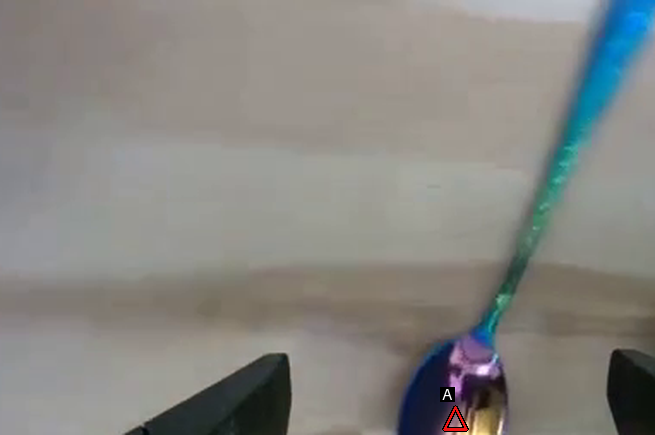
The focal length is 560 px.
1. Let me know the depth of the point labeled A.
Approx. 18.0 cm.
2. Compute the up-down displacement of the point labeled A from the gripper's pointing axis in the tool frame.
Down by 4.7 cm.
